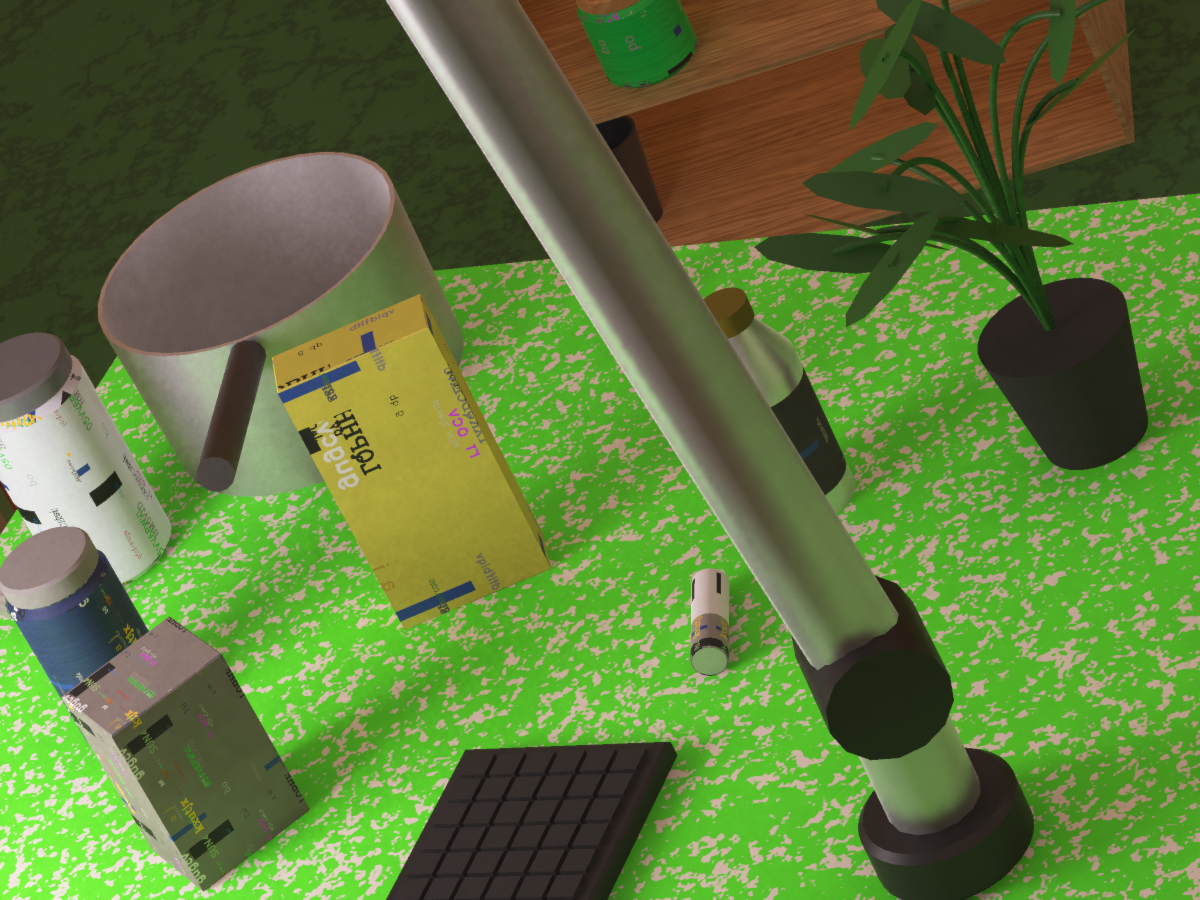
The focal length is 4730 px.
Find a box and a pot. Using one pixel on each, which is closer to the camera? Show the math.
Box: pixel (411, 461), depth ≈ 266.5 cm
Pot: pixel (248, 285), depth ≈ 302.2 cm
Depths: 266.5 < 302.2
Closer: box
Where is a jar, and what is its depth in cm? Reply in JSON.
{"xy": [73, 457], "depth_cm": 282.3}
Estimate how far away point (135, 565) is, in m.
2.87
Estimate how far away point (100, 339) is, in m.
4.52
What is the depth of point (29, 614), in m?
2.68
